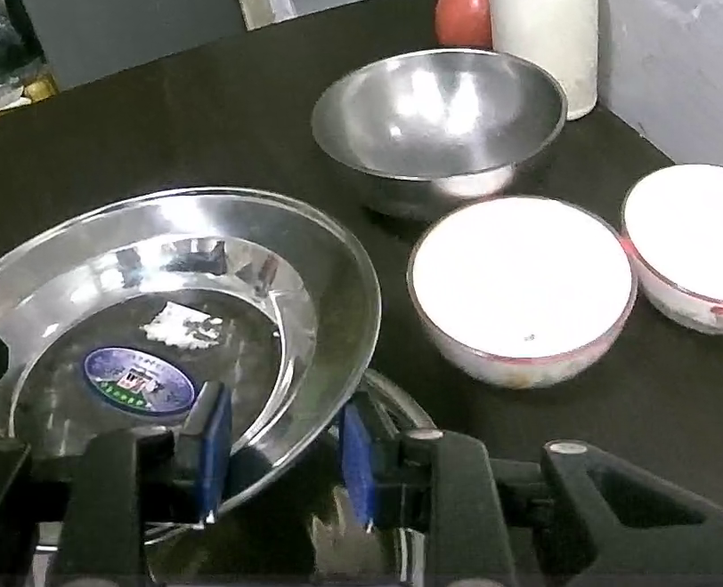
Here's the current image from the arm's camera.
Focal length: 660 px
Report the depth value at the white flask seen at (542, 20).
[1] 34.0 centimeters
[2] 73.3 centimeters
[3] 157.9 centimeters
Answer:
[1]
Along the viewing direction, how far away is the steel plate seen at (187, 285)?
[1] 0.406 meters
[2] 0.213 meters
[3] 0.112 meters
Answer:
[2]
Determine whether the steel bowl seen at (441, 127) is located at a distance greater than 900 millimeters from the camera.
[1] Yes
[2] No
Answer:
[2]
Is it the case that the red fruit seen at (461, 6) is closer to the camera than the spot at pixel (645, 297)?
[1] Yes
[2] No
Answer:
[2]
